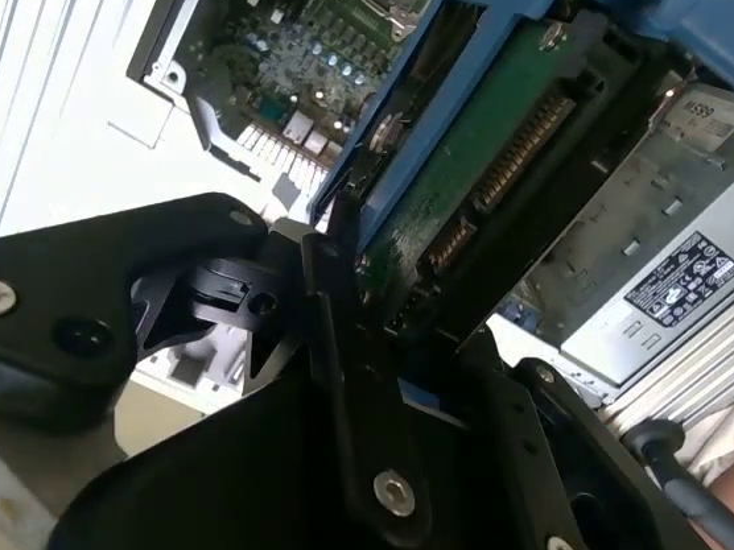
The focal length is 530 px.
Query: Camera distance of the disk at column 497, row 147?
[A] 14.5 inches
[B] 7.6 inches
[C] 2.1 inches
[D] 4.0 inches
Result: D
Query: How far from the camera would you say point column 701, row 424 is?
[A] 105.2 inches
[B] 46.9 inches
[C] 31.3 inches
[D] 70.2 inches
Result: C
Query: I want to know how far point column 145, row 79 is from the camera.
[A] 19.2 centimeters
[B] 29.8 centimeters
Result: B
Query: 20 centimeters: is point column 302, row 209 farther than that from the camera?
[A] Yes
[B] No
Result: A
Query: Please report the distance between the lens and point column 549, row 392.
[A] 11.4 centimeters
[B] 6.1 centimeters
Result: A
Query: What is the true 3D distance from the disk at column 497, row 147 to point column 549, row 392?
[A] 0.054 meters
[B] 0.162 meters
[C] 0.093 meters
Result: A
